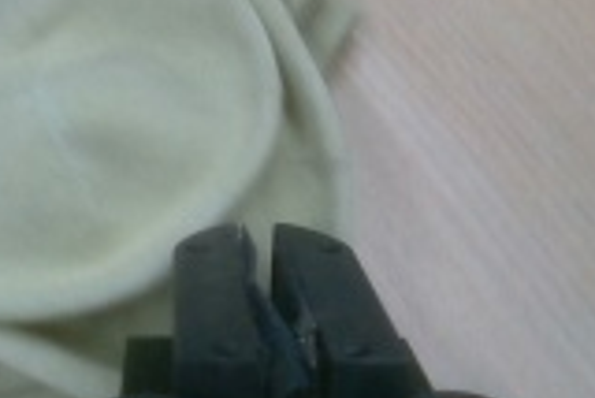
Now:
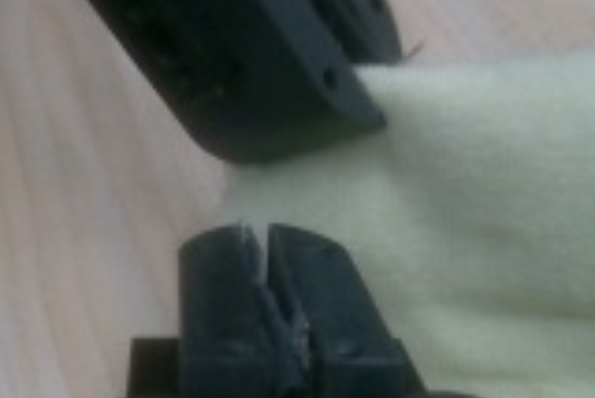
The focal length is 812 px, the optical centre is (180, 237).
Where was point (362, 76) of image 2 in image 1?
moved
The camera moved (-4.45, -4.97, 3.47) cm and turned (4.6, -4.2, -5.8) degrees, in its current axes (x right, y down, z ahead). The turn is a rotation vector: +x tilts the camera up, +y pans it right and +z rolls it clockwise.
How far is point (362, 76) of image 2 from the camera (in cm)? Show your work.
In image 1: it moved, so can't triangulate
Depth by eye ≈ 9.6 cm
